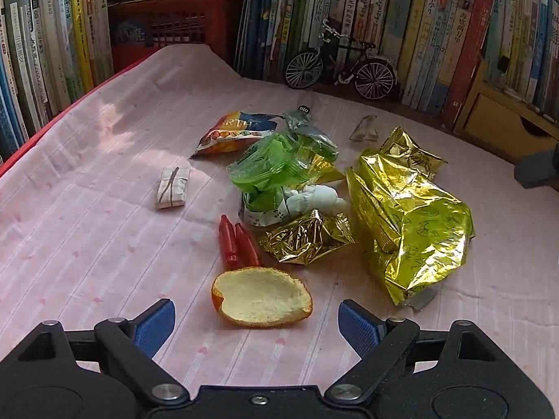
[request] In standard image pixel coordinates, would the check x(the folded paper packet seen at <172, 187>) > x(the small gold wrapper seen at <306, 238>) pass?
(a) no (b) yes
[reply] a
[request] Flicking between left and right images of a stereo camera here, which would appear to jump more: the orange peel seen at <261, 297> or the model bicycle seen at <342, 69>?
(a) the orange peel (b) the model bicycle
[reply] a
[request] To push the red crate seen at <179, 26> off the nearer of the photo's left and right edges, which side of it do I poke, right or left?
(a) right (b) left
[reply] a
